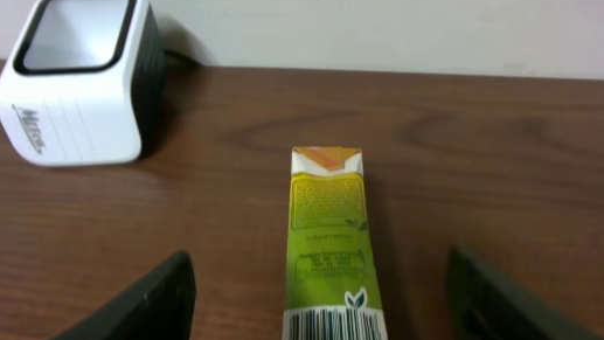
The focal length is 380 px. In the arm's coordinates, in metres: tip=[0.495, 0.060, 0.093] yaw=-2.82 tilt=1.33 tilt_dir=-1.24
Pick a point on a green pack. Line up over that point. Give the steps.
Green pack: pixel (333, 317)
Going straight down, the gripper lands: below the picture
Error right in the picture ~ 0.006 m
Error up in the picture ~ 0.014 m
Picture right, in the arm's axes = (cos(yaw), sin(yaw)) = (cos(-2.82), sin(-2.82)) = (-0.949, -0.316)
Picture up, in the arm's axes = (-sin(yaw), cos(yaw)) = (0.316, -0.949)
Move = error right * picture right + error up * picture up = 0.006 * (-0.949, -0.316) + 0.014 * (0.316, -0.949) = (-0.001, -0.015) m
Target = tip + move = (0.495, 0.060) + (-0.001, -0.015) = (0.494, 0.045) m
Distance to move = sqrt((-0.001)**2 + (-0.015)**2) = 0.015 m
Lined up before the move (within 0.02 m)? 0.015 < 0.02, so yes
